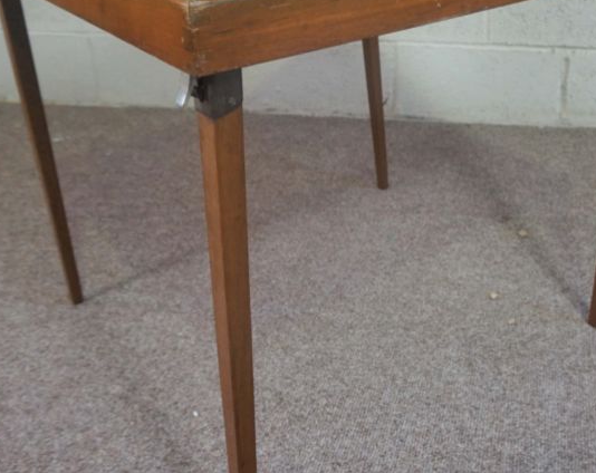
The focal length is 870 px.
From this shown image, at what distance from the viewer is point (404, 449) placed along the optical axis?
2.87ft

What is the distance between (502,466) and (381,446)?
120 mm

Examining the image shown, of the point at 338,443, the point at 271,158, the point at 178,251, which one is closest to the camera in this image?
the point at 338,443

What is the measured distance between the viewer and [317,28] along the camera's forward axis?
588 millimetres

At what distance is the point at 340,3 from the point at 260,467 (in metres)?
0.48

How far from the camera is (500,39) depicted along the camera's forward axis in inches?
61.5

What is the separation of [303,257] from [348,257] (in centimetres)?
6

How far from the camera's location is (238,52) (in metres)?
0.56

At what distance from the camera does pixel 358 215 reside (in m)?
1.32

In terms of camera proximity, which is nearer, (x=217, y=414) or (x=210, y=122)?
(x=210, y=122)

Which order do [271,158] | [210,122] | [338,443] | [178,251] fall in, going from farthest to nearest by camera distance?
[271,158]
[178,251]
[338,443]
[210,122]

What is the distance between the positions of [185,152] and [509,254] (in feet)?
2.11

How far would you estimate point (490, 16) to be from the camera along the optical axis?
1544 millimetres

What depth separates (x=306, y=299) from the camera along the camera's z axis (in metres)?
1.12

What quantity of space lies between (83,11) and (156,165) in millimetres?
842

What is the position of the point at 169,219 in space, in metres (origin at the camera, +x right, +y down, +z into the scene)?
(-0.20, -0.03, 1.33)

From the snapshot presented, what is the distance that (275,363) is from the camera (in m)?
1.01

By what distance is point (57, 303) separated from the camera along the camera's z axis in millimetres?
1144

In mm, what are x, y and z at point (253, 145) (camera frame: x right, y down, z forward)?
(-81, -167, 1583)

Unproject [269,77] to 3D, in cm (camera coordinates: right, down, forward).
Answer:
(-6, -31, 170)

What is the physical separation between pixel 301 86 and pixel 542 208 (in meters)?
0.59

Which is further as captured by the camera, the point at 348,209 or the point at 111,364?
the point at 348,209
